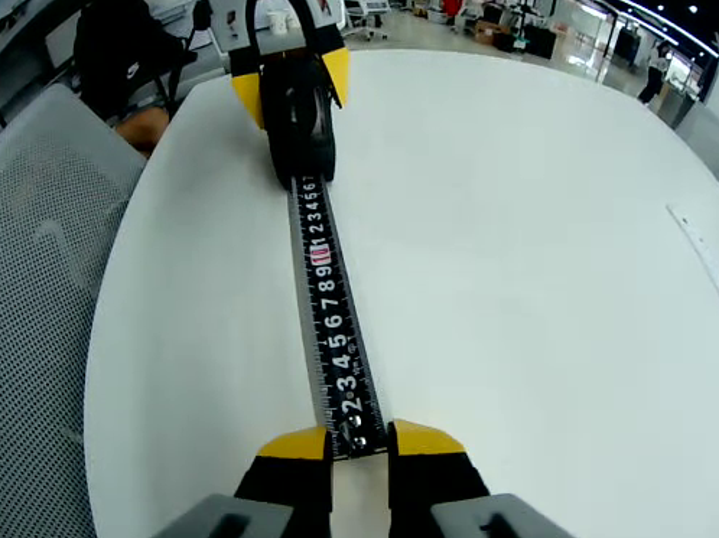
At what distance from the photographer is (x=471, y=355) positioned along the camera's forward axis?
0.467 feet

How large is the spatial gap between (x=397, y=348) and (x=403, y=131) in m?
0.202

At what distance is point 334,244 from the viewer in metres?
0.169

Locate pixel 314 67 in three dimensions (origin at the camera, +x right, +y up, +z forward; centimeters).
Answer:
(-3.0, 13.3, 16.8)

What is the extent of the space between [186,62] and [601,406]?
117.7 cm

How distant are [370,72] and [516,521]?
457 mm

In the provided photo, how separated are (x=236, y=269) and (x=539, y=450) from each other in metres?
0.196

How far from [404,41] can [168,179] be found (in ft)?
12.457

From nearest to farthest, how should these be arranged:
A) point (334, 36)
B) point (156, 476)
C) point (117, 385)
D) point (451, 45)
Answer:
point (156, 476), point (117, 385), point (334, 36), point (451, 45)

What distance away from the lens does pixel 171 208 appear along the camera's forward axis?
21.1 centimetres

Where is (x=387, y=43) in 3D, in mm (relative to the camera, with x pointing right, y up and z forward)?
(302, 2560, 2766)

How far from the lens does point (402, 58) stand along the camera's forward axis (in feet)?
1.350

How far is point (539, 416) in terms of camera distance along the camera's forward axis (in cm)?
12.1

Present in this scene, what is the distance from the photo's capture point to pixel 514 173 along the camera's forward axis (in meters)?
0.228

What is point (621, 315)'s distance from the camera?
0.493 ft

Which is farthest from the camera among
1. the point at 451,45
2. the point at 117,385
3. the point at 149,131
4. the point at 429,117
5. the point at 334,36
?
the point at 451,45

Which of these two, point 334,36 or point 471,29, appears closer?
point 334,36

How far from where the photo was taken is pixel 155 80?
680 mm

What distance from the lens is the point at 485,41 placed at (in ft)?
9.750

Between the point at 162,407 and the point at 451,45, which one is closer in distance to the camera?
the point at 162,407

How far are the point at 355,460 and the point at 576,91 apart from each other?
0.688 meters

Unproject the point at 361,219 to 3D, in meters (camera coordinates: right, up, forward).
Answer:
(0.001, 0.032, 0.195)

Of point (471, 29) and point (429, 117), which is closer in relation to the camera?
point (429, 117)
